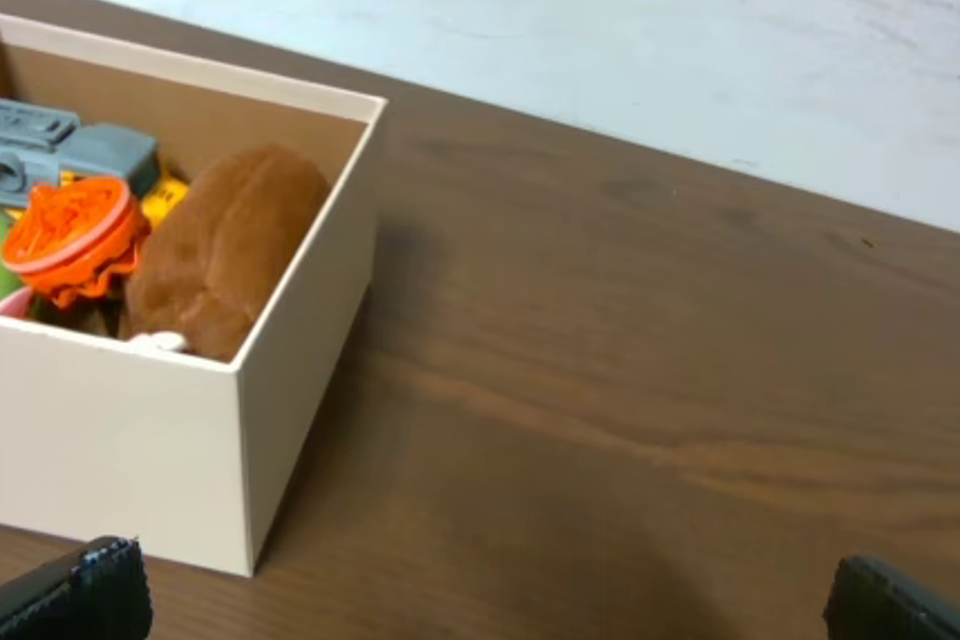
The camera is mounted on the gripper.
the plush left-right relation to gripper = left
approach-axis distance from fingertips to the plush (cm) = 18.3
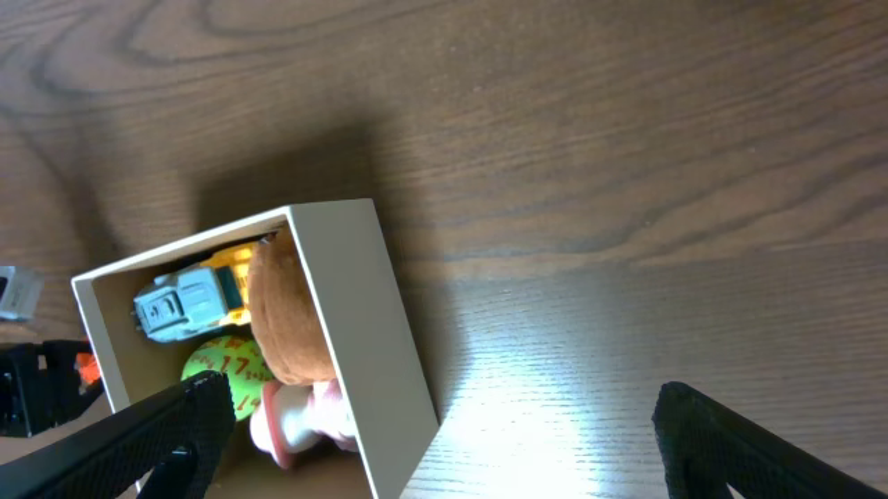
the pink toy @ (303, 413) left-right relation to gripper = left
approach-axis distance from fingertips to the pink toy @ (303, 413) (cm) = 17.6
